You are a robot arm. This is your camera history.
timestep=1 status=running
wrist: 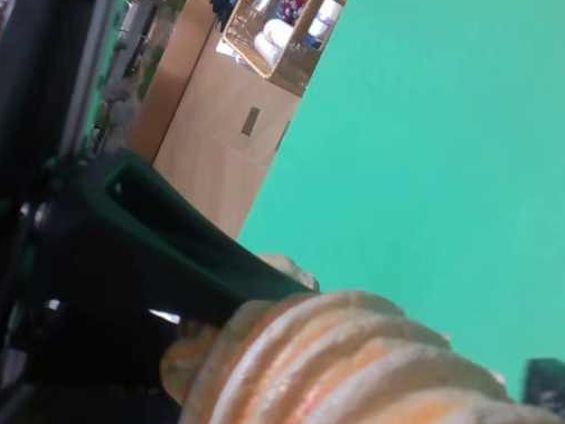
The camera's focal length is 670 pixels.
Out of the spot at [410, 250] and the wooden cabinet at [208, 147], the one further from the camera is the wooden cabinet at [208, 147].
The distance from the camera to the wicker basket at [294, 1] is 149.6 centimeters.
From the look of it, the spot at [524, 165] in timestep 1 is 46.0 centimeters from the camera.
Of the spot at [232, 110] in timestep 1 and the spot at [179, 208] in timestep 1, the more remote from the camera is the spot at [232, 110] in timestep 1.
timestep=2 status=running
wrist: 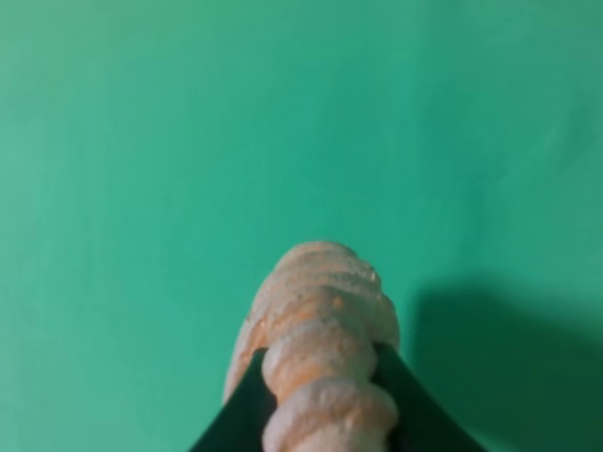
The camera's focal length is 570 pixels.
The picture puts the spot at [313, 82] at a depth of 24.3 centimeters.
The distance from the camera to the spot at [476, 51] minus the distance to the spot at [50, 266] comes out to -12.2 centimeters.
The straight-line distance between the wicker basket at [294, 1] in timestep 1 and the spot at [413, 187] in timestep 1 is 104.7 centimeters.
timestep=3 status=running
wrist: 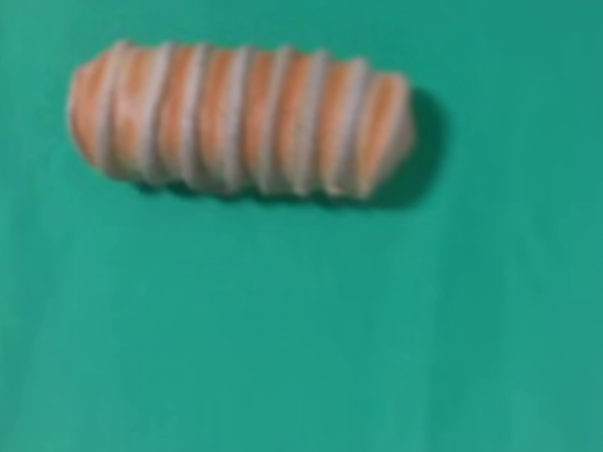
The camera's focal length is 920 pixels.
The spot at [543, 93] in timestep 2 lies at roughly 19.5 centimeters from the camera.
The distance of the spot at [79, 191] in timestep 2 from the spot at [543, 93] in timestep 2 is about 24.2 centimeters.
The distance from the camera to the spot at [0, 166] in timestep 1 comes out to 15.0 centimeters.
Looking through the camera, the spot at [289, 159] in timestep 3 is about 37.6 centimeters away.
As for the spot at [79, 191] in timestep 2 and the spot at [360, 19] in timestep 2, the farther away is the spot at [79, 191] in timestep 2.
